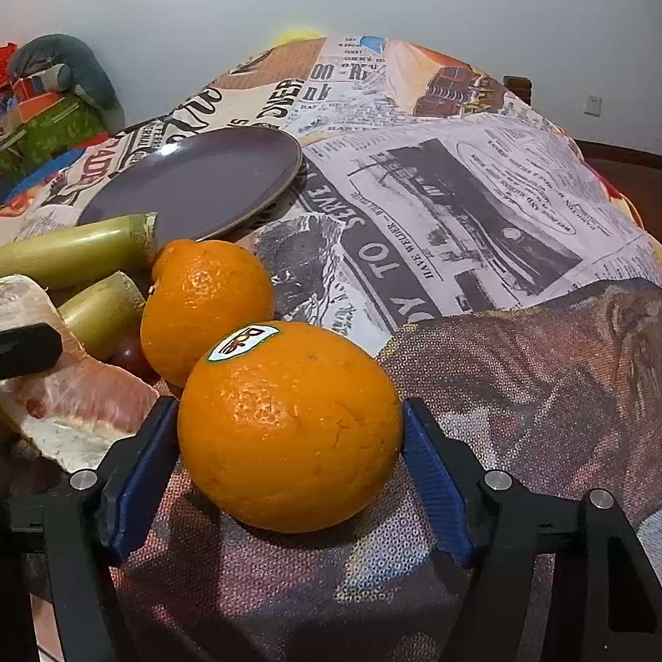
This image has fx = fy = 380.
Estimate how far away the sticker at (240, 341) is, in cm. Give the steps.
Real span ≈ 2.0 cm
Edge pixels: (208, 360), (269, 326)
Apparent span = √((269 − 208)² + (360 − 326)²) = 70 px
Depth = focal length × real span / apparent span = 380 × 2.0 / 70 = 10.9 cm
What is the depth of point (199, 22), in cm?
118.6
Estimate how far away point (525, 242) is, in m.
0.204
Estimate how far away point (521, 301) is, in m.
0.175
